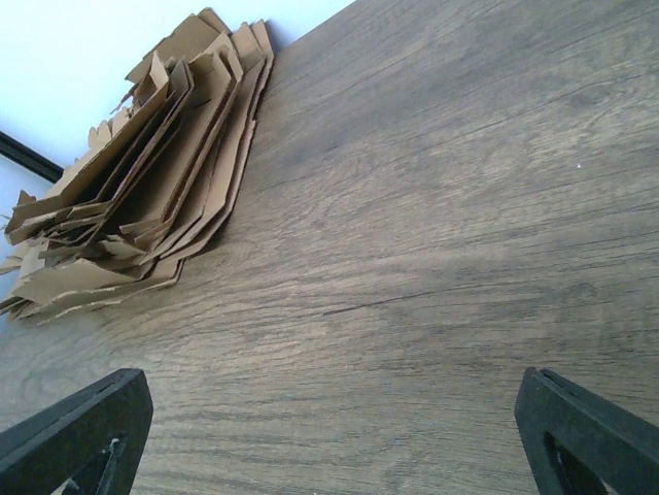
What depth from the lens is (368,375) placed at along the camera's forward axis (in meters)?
0.221

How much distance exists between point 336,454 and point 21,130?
2.929 feet

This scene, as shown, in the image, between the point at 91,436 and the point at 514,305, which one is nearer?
the point at 91,436

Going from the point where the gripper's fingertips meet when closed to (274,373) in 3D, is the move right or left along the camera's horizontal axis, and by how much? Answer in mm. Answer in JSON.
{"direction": "left", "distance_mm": 36}

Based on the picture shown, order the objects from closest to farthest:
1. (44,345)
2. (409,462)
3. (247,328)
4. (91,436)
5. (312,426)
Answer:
(91,436) < (409,462) < (312,426) < (247,328) < (44,345)

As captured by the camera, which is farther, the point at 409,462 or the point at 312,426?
the point at 312,426

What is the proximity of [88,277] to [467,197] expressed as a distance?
1.207 feet

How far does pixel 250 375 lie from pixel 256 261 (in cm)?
9.8

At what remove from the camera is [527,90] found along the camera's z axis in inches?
9.91

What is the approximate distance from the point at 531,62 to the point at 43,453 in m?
0.308

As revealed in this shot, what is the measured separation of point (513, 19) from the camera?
11.48 inches

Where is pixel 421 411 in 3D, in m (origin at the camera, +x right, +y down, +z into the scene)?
(0.046, 0.080, 0.194)

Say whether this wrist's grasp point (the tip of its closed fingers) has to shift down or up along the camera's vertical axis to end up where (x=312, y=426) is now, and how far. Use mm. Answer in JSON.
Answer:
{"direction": "down", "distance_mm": 67}

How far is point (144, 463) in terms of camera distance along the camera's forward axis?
0.296 metres

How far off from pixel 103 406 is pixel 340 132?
0.311m

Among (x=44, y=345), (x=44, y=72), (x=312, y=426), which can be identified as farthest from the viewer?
(x=44, y=72)

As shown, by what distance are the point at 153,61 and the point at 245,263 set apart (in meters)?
0.325

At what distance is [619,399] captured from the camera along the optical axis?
0.152 metres

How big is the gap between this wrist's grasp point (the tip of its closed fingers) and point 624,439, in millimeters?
56

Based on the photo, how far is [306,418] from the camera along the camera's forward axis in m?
0.232

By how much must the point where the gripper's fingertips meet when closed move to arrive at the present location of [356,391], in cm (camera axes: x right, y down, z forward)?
(1.5, 4.5, 12.6)

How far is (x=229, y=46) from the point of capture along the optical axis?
522 mm

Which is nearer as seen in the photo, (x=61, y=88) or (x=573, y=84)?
(x=573, y=84)

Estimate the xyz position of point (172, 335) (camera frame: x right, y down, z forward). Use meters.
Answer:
(-0.139, 0.079, 0.359)

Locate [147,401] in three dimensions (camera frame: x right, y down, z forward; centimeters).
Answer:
(-4.4, 3.8, 9.8)

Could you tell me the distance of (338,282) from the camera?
0.885 feet

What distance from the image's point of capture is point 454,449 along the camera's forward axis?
177 mm
